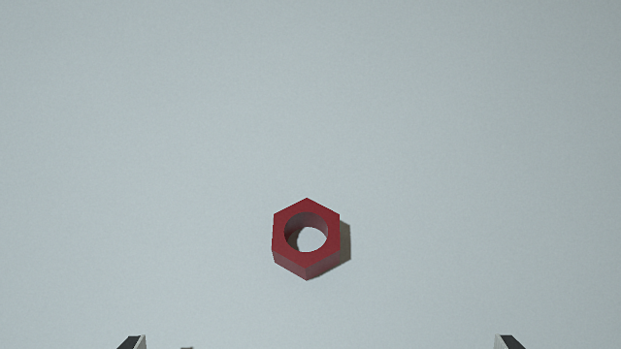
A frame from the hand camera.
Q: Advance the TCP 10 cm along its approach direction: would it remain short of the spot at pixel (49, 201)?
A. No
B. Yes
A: A. No
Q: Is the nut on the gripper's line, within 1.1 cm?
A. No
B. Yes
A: A. No
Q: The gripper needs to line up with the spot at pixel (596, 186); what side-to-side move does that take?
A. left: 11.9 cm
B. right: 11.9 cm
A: B. right: 11.9 cm
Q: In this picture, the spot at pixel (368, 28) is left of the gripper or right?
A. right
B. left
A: A. right
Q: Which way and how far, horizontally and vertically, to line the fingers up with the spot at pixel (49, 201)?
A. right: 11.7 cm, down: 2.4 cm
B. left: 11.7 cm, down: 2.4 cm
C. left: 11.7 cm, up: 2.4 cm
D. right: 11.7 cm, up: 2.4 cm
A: C. left: 11.7 cm, up: 2.4 cm
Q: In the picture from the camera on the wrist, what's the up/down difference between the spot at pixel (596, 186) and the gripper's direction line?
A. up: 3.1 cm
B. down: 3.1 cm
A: A. up: 3.1 cm
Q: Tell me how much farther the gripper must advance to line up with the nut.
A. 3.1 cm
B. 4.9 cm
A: B. 4.9 cm
